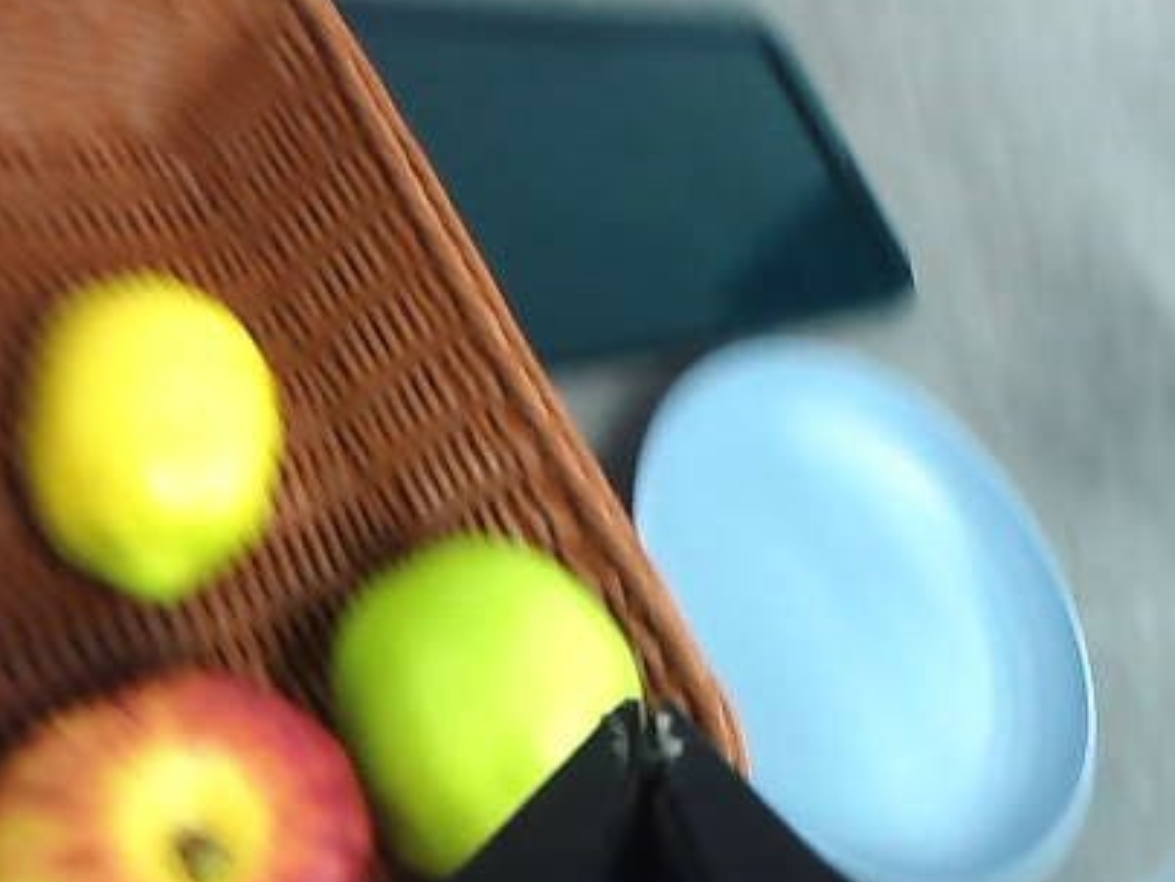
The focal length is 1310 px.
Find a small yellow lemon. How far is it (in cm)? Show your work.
Location: (149, 436)
Edge pixels: (152, 274), (152, 602)
Apparent span = 602 - 274 = 328 px
Real span ~ 7.8 cm
Depth = focal length * real span / apparent span = 1310 * 7.8 / 328 = 31.2 cm
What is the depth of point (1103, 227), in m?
0.72
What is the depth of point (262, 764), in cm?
25.2
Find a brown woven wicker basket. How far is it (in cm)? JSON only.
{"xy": [436, 404], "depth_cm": 36.4}
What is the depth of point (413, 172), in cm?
36.9
